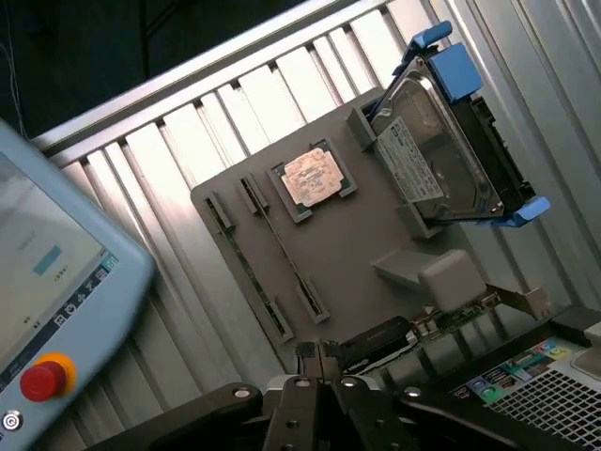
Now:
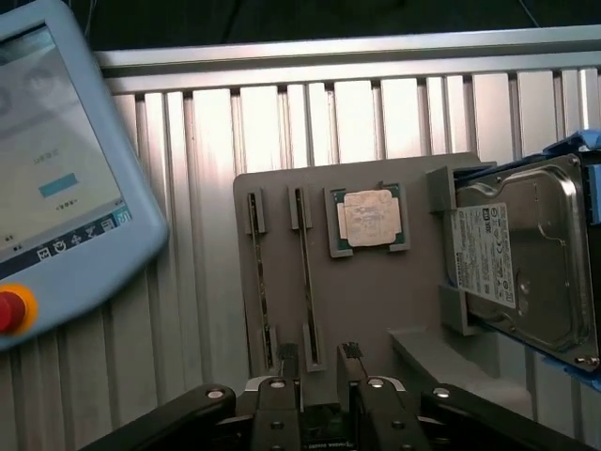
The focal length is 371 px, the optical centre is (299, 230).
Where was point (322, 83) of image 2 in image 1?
[228, 84]
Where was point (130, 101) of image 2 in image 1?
[77, 168]
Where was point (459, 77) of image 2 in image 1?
[340, 29]
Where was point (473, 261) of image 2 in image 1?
[406, 174]
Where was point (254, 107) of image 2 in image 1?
[182, 128]
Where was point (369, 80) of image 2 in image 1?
[266, 64]
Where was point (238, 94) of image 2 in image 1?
[163, 123]
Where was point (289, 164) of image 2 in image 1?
[230, 162]
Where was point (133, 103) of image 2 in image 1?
[81, 168]
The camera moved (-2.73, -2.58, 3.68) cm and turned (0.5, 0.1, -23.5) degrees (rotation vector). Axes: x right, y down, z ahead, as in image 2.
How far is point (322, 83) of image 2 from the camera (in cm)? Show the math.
Match in image 1: (228, 84)
Lens distortion: small
With the camera's turn undone = (228, 84) rotated by (-0.5, -0.1, 23.5) degrees = (291, 71)
Parallax in x = 291 - 322 = -31 px
Pixels from centre = 291 - 299 = -8 px
Depth = (focal length · move right - pixels from centre · move ahead) / parallax = (371 · (-2.73) - (-8) · 3.68) / (-31) = (-1012.83 - (-29.44)) / (-31) = -983.39 / (-31) = 31.7 cm
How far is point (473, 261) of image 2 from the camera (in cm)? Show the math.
Match in image 1: (406, 174)
Lens distortion: small
With the camera's turn undone = (406, 174) rotated by (-0.5, -0.1, 23.5) degrees = (418, 224)
Parallax in x = 418 - 473 = -55 px
Pixels from centre = 418 - 299 = 119 px
Depth = (focal length · move right - pixels from centre · move ahead) / parallax = (371 · (-2.73) - 119 · 3.68) / (-55) = (-1012.83 - 437.92) / (-55) = -1450.75 / (-55) = 26.4 cm
